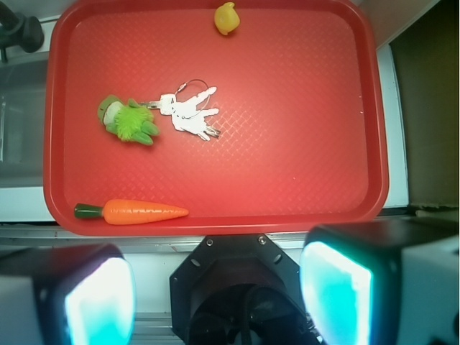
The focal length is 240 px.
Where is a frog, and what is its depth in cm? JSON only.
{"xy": [127, 120], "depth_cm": 25.4}
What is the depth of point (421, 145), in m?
0.274
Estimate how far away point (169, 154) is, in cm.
28.6
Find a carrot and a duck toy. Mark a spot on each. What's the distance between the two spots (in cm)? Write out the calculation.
Carrot: pixel (134, 210), depth ≈ 26.3 cm
Duck toy: pixel (226, 19), depth ≈ 28.0 cm
Offset across the image ≈ 25.2 cm
Depth offset = 28.0 - 26.3 = 1.7 cm
Total distance = sqrt(offset across the image^2 + depth offset^2) = sqrt(25.2^2 + 1.7^2) = 25.3 cm
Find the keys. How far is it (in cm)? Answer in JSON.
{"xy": [191, 116], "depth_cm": 28.7}
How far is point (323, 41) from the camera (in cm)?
29.9
